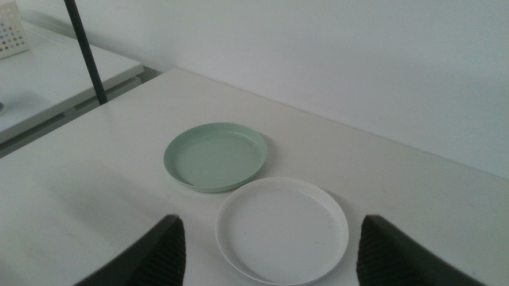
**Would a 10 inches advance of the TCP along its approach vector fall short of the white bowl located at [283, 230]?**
yes

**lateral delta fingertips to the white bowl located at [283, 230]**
right: 1.4 inches

